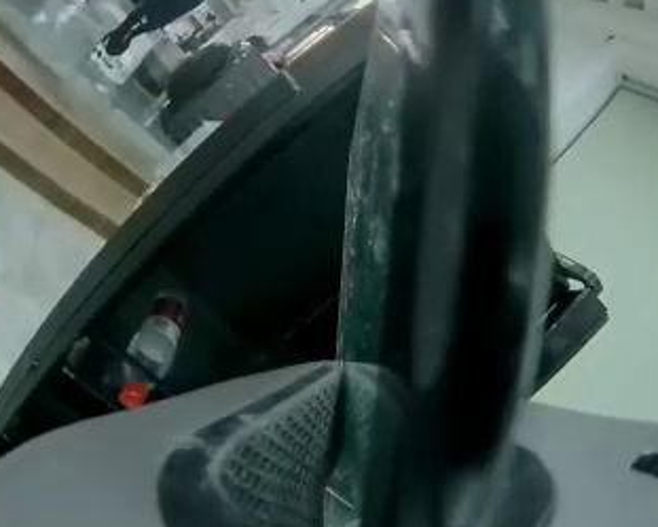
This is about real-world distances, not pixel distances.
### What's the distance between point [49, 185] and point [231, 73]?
About 52 in.

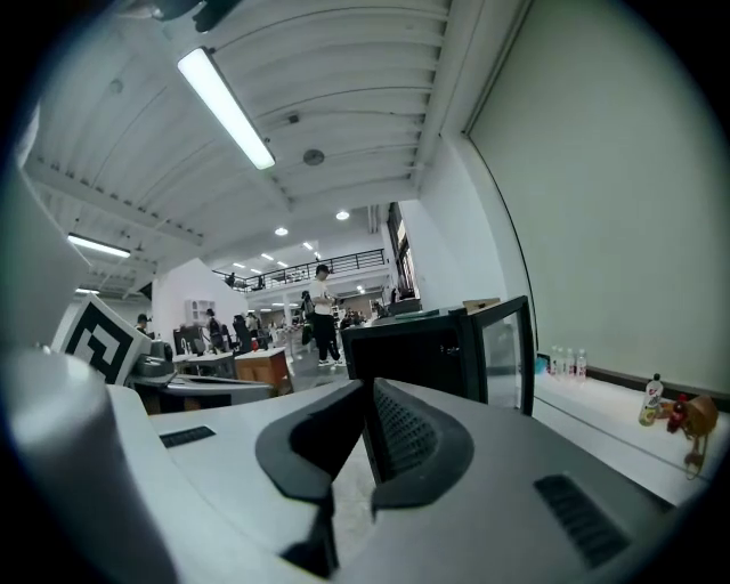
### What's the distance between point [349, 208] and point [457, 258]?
About 70 in.

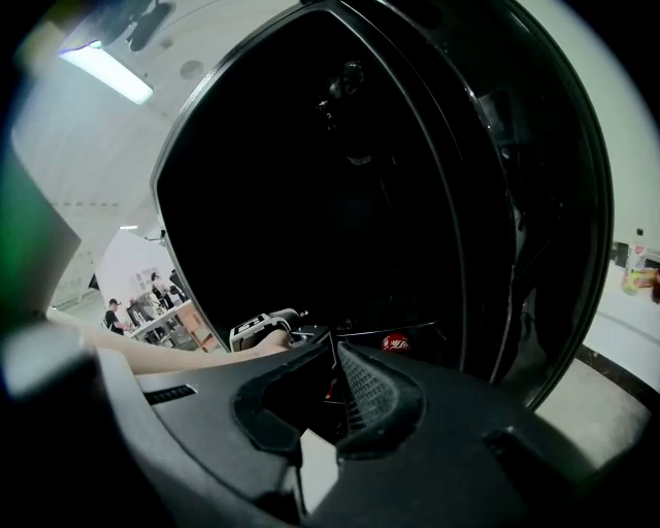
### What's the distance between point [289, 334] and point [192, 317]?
About 94 in.

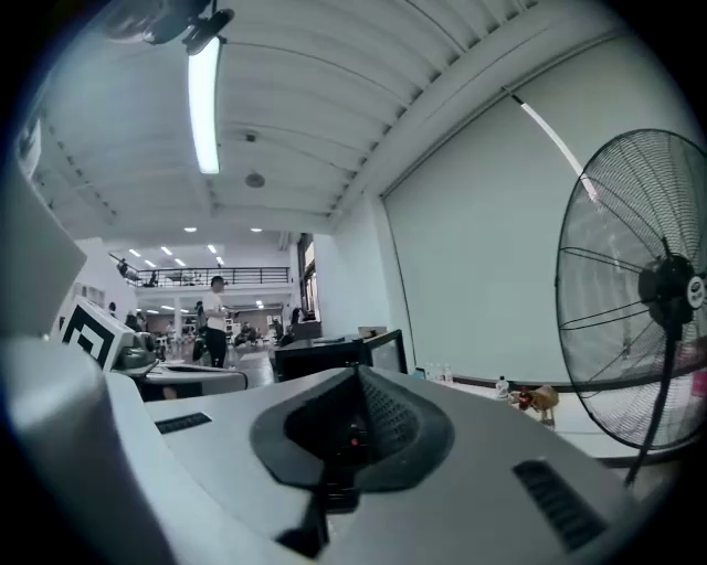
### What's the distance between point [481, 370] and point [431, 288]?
About 33 in.

